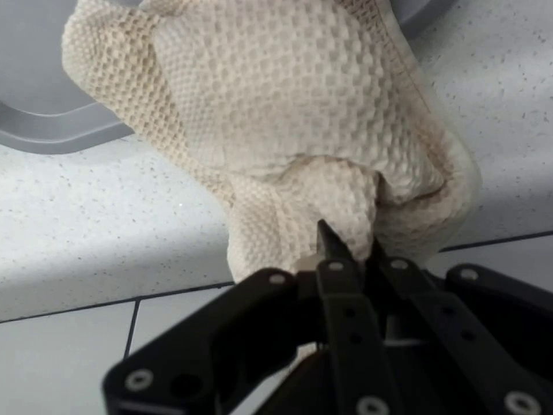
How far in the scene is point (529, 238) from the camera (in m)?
0.375

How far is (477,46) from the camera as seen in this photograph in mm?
253

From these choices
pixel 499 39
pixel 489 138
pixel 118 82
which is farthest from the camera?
pixel 489 138

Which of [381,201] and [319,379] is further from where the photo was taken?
[381,201]

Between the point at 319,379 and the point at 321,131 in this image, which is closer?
the point at 319,379

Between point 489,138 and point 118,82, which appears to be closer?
point 118,82

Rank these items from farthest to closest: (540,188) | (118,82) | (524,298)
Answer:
(540,188) → (118,82) → (524,298)

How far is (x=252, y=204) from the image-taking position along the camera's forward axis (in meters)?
0.169

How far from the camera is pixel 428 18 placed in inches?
8.77

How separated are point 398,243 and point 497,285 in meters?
0.060

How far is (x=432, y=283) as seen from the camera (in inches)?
4.68

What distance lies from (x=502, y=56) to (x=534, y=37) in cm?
1.9

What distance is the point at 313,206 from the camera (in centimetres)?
15.4

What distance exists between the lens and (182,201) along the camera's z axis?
0.328 metres

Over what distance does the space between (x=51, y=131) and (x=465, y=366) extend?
26.8 cm

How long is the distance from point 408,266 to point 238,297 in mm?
54

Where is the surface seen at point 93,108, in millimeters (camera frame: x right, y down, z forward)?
(-115, -62, 261)

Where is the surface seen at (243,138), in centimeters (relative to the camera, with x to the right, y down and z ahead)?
(-1.2, -2.5, 15.0)

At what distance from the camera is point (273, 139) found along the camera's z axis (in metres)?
0.146

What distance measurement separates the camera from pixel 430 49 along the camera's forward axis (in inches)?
9.94

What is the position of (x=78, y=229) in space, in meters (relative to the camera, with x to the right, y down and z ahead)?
(-0.163, 0.018, 0.342)

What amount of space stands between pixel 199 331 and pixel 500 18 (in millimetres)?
247

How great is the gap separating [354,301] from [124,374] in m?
0.053
